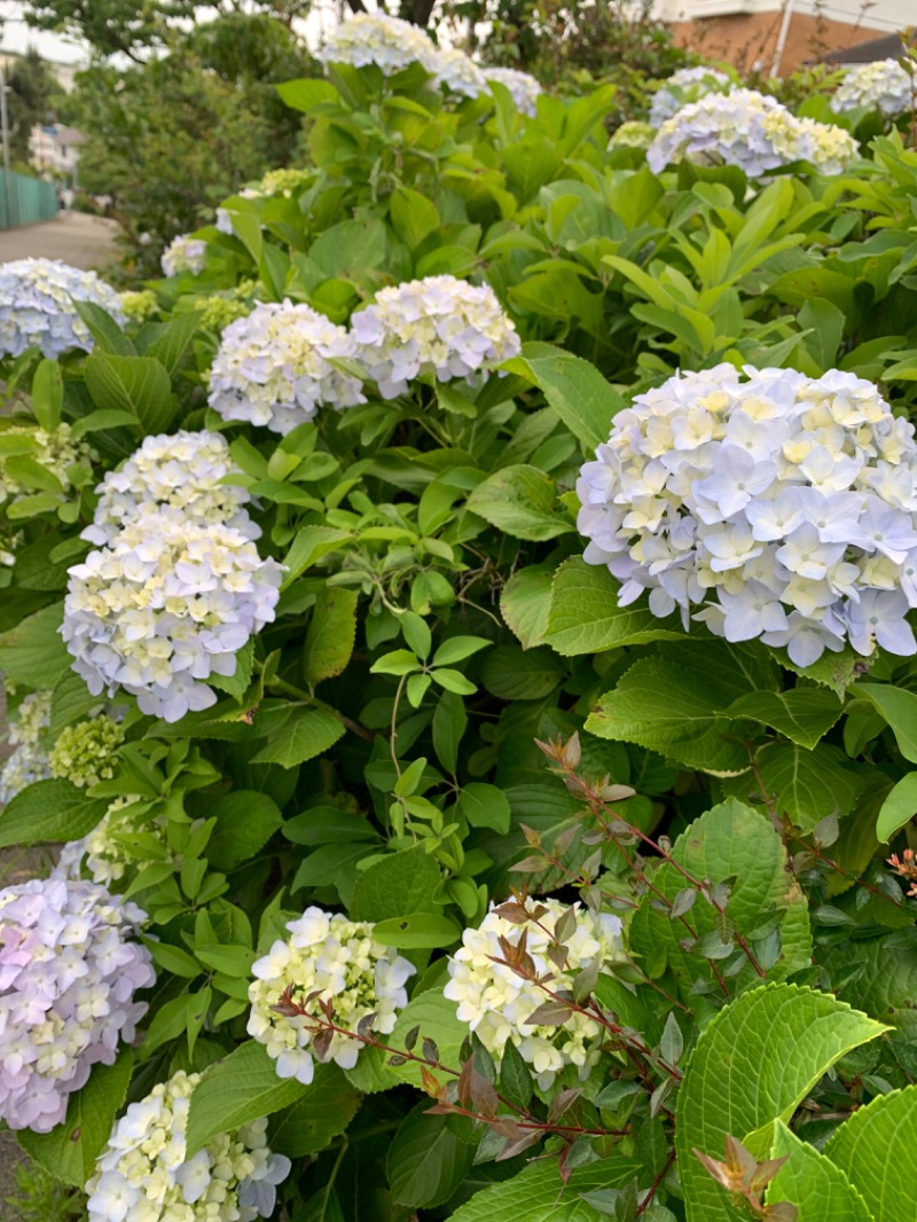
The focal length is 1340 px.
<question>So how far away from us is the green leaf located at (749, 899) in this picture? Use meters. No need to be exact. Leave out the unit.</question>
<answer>0.82</answer>
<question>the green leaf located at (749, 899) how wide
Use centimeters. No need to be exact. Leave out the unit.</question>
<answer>11</answer>
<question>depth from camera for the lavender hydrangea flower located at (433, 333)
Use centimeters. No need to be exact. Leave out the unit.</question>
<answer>115</answer>
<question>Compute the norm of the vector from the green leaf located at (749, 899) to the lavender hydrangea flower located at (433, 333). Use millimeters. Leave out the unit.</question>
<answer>567</answer>
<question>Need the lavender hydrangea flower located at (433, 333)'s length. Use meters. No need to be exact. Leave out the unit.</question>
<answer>0.13</answer>
